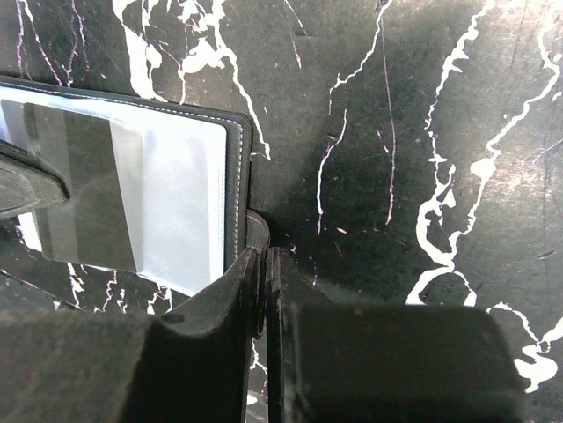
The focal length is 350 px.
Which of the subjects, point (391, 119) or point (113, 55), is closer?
point (391, 119)

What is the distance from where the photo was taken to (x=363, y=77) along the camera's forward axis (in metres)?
0.119

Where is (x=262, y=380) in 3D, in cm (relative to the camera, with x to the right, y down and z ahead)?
(-1.2, 10.2, 21.3)

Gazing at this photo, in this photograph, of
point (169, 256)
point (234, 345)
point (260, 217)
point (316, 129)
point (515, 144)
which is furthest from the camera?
point (169, 256)

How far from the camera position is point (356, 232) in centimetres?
14.5

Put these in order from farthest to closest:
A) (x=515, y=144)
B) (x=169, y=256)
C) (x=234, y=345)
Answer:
1. (x=169, y=256)
2. (x=515, y=144)
3. (x=234, y=345)

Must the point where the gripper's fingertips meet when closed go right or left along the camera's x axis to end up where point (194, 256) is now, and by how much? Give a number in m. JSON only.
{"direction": "left", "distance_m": 0.036}

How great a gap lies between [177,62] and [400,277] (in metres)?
0.129

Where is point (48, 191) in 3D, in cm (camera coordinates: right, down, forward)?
(-11.6, -1.2, 17.1)

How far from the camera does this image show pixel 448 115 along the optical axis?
0.376 feet

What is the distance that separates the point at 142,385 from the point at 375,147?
114 millimetres

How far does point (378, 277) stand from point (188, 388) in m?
0.117

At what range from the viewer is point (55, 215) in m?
0.193

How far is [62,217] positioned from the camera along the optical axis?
0.631 feet

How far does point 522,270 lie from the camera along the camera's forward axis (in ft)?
0.419

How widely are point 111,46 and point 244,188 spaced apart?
0.084 metres

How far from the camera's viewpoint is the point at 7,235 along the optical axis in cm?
24.5

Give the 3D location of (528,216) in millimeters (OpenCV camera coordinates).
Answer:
(86, 0, 119)

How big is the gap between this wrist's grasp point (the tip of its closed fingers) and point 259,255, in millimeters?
5

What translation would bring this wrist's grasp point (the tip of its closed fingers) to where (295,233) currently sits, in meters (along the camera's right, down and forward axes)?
(0.014, -0.008, 0.007)

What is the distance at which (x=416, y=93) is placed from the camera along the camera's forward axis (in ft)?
0.378

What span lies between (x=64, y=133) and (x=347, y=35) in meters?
0.141

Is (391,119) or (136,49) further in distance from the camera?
(136,49)

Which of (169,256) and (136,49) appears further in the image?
(169,256)

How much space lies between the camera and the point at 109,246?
194 millimetres

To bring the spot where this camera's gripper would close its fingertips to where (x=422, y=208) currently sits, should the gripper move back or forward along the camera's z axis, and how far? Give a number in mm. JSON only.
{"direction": "back", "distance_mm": 18}
